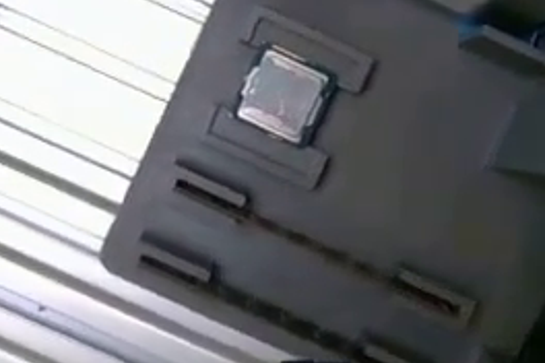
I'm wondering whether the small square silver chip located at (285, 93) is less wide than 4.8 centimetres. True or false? True.
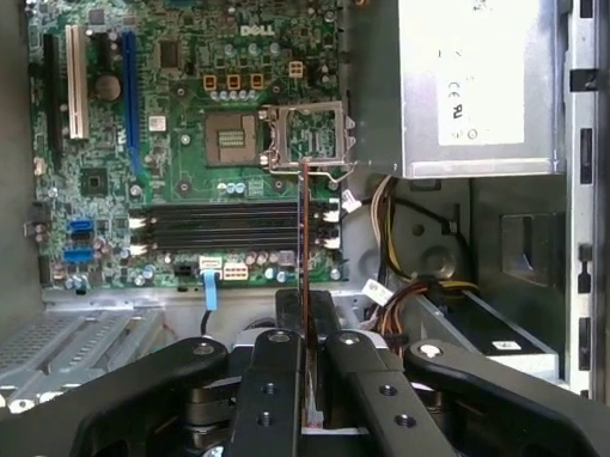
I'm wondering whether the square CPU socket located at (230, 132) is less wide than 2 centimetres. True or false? False.
